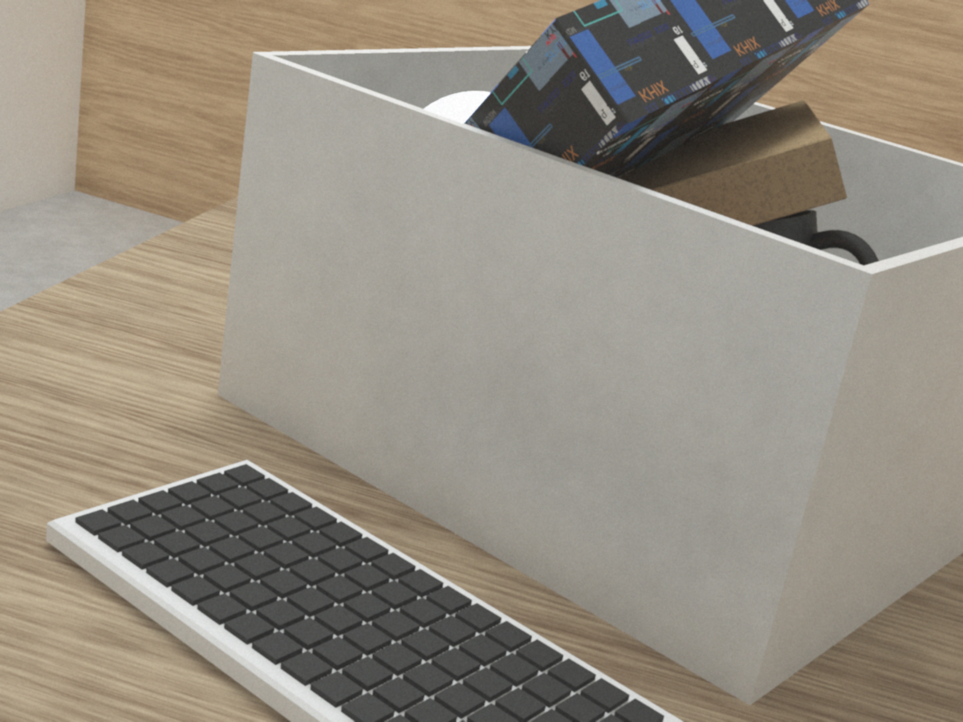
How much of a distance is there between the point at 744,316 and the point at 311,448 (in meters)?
0.315

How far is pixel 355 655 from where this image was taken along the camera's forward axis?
0.624m

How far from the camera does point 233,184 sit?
13.075ft

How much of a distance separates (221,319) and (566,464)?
1.272ft

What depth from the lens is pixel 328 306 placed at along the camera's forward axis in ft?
2.660

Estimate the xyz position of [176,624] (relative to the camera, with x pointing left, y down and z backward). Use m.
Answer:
(0.139, 0.120, -0.637)

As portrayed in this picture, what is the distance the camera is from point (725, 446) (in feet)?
2.135

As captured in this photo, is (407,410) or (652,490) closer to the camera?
(652,490)

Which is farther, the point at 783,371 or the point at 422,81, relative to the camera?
the point at 422,81

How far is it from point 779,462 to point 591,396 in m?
0.106

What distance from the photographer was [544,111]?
0.689 meters

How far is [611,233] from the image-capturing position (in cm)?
67.1

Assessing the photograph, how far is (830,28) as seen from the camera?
2.580 feet

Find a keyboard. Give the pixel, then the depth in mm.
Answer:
(327, 610), 653 mm

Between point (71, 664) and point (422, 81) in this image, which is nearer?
point (71, 664)

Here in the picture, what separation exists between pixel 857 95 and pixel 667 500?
2806mm

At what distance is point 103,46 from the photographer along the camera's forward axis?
4.014 meters

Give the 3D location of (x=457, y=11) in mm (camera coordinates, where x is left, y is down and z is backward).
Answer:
(63, -898, -3587)
